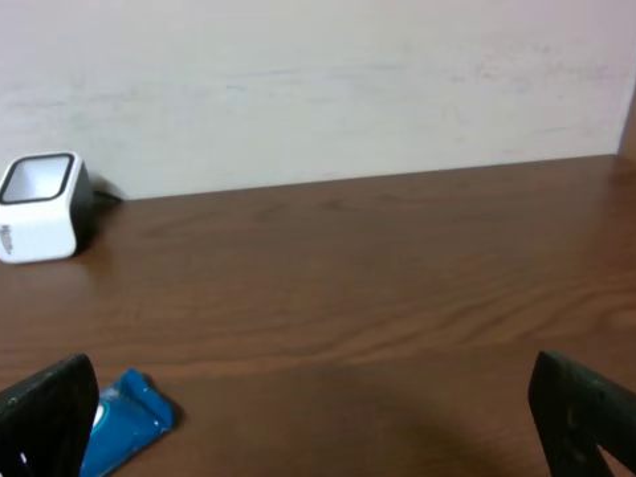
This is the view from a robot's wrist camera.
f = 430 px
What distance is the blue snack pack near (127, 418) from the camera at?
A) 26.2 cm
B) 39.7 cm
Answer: A
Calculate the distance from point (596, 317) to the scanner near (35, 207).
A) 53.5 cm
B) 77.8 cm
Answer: A
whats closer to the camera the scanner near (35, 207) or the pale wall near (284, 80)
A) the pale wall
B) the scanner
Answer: B
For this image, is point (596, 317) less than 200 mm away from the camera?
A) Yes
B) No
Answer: B
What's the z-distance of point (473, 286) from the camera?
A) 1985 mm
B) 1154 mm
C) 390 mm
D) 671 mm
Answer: C
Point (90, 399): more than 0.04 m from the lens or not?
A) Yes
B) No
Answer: A
